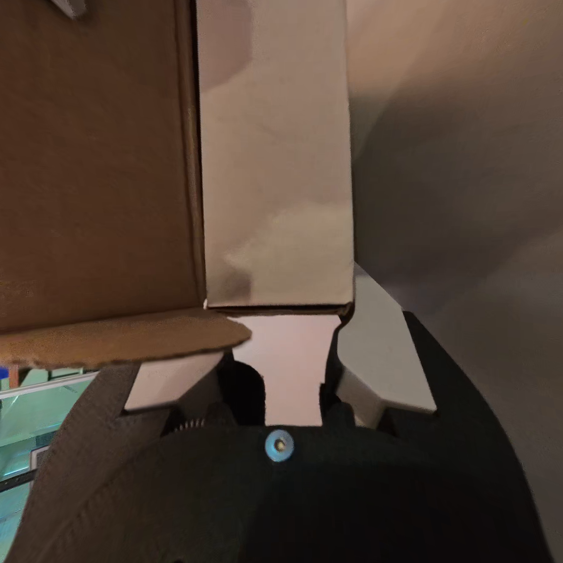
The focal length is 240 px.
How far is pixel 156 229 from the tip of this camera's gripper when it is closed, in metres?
0.091

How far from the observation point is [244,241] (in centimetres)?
7.4

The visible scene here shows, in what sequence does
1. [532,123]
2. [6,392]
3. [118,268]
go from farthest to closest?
[6,392] → [532,123] → [118,268]

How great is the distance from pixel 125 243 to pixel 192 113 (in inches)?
1.78

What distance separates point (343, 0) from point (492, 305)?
122mm

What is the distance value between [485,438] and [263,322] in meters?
0.193

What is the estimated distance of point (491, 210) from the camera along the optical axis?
102 millimetres

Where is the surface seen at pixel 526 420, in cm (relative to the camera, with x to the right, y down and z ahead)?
(9.8, 5.5, 9.4)

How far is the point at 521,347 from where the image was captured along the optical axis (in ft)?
0.312

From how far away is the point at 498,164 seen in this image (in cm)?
10.0

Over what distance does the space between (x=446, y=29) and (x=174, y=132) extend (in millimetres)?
140

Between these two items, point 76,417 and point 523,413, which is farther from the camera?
point 523,413

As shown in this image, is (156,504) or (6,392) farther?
(6,392)

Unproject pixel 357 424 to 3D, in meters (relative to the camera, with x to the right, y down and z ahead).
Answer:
(0.022, 0.042, 0.069)

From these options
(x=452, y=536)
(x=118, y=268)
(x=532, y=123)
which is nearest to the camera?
(x=452, y=536)

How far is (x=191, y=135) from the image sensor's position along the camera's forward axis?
0.073 metres

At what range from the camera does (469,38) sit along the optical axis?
0.347 ft

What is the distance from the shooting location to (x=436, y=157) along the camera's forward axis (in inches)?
4.63

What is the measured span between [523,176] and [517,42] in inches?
2.10

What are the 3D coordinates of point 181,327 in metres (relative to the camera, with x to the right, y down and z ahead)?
(-0.027, 0.013, 0.065)

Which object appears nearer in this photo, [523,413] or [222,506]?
[222,506]

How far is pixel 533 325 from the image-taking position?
0.093 m

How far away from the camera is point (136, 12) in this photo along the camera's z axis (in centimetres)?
6.2

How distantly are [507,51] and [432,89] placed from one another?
27 millimetres

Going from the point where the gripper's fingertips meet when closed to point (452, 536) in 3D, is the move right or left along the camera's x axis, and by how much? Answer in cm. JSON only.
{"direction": "right", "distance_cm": 2.8}

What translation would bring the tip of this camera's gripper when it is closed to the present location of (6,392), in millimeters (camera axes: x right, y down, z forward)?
(-3222, 1314, 2619)

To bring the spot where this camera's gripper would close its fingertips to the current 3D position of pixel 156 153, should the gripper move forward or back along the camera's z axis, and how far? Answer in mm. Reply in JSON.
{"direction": "back", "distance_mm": 84}
